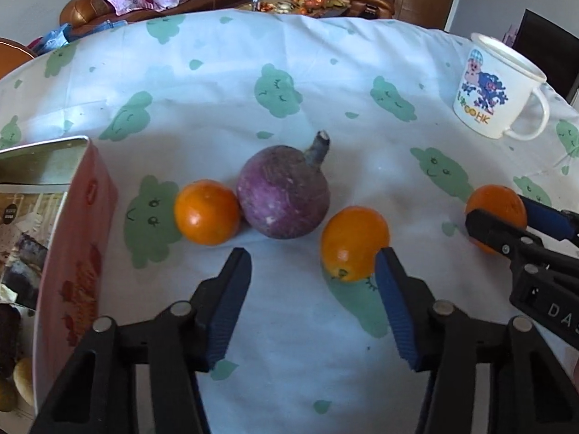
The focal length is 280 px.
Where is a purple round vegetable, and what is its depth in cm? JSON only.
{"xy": [283, 194], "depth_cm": 13.2}
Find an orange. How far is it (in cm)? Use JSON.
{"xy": [353, 236], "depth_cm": 13.2}
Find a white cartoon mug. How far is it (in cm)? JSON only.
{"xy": [499, 80], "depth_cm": 22.4}
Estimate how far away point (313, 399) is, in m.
0.101
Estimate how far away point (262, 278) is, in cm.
14.1
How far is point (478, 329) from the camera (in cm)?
6.5
